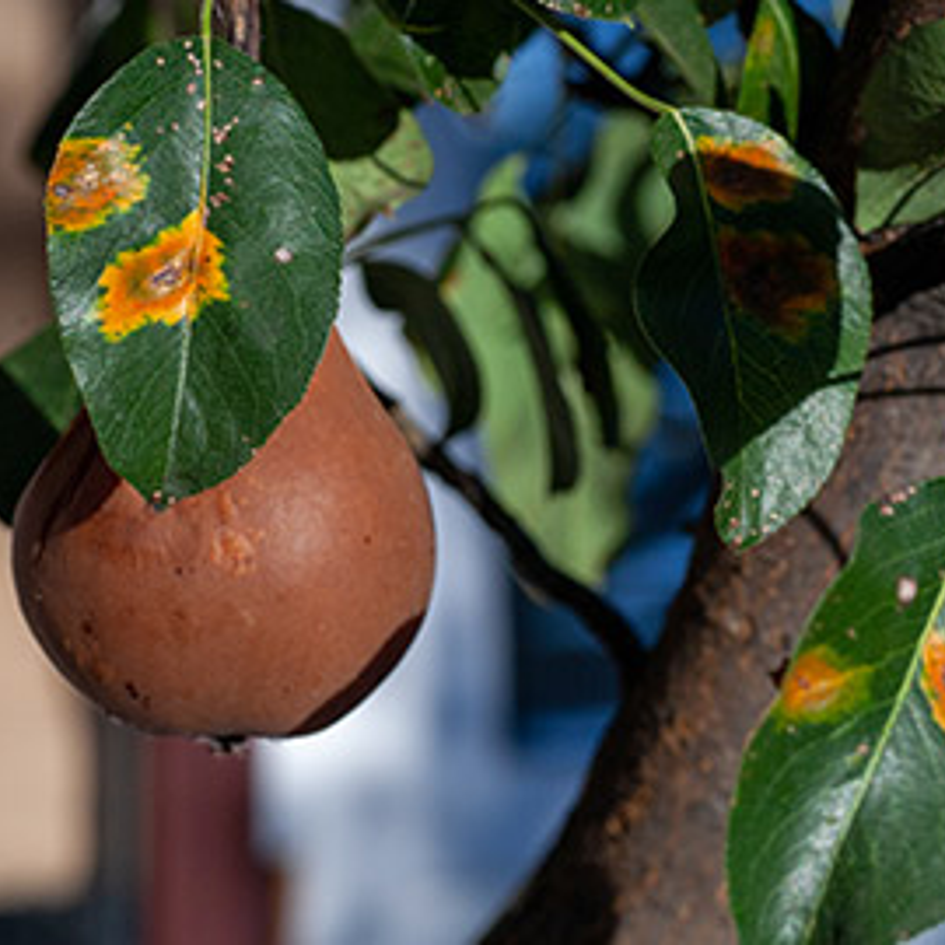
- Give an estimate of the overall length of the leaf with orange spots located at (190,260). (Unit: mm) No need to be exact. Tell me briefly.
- 62 millimetres.
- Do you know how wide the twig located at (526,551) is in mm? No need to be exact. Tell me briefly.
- Best guess: 5 millimetres.
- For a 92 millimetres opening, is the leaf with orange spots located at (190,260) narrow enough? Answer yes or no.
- yes
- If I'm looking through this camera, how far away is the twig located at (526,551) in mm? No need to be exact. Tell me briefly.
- Looks like 610 millimetres.
